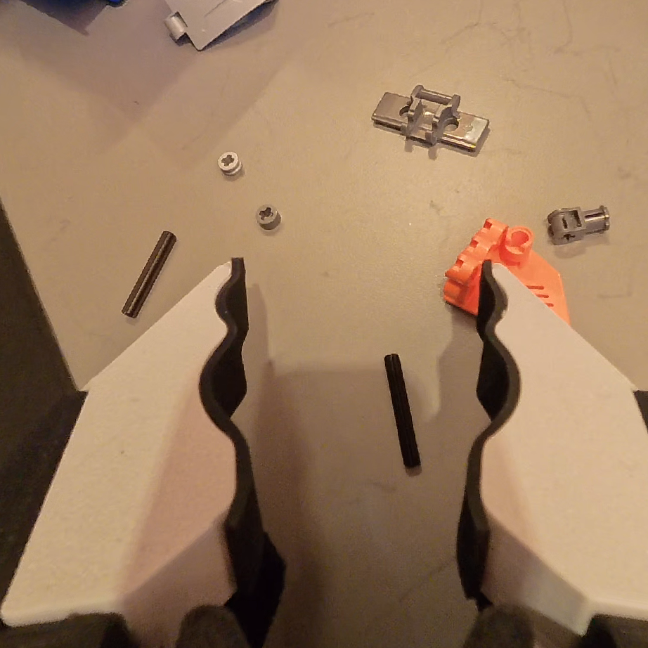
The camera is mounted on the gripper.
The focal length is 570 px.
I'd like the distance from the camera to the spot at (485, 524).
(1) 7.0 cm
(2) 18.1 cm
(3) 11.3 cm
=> (1) 7.0 cm
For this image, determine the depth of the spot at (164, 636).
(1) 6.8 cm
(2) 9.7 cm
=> (1) 6.8 cm
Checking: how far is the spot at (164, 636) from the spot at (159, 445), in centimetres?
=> 2.4 cm
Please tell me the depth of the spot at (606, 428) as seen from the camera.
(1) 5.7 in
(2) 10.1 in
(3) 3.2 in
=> (3) 3.2 in
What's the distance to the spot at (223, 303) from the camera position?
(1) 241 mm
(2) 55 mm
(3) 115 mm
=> (3) 115 mm
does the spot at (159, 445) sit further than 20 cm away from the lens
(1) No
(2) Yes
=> (1) No
